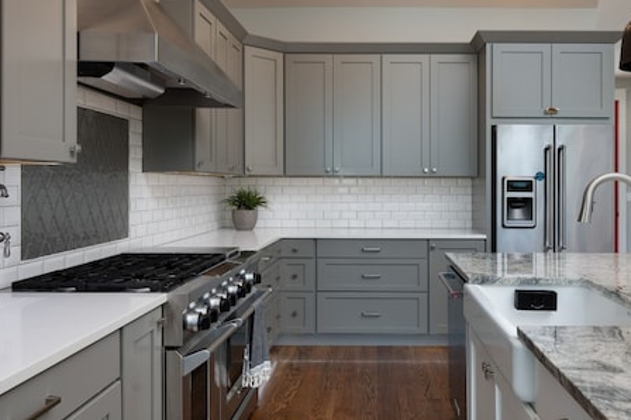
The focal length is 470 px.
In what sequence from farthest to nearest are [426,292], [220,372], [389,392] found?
[426,292]
[389,392]
[220,372]

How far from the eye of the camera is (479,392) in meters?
1.89

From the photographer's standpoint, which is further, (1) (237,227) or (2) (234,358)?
(1) (237,227)

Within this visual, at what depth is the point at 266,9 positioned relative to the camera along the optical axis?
4.55 meters

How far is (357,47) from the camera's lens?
4.08 metres

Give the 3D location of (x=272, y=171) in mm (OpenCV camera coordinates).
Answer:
(-362, -344, 4151)

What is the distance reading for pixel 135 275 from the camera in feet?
6.76

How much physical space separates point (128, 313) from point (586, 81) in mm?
3770

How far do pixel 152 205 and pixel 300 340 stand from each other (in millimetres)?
1732

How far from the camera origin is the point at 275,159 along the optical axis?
4174 mm

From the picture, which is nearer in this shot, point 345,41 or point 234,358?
point 234,358

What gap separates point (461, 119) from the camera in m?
4.02

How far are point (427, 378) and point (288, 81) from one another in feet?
8.83

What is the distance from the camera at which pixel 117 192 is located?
8.99ft

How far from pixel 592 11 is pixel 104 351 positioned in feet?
15.6

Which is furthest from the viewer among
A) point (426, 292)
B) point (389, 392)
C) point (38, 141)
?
point (426, 292)

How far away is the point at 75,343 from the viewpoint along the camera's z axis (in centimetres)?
127

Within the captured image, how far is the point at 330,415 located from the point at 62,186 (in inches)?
73.9

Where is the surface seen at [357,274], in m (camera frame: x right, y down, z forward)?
(0.35, 0.53, 3.93)

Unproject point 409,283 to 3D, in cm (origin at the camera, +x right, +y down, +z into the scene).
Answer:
(78, 61, 387)

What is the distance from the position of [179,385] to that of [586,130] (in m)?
3.44

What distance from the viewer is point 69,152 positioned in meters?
1.73

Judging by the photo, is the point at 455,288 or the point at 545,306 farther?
the point at 455,288
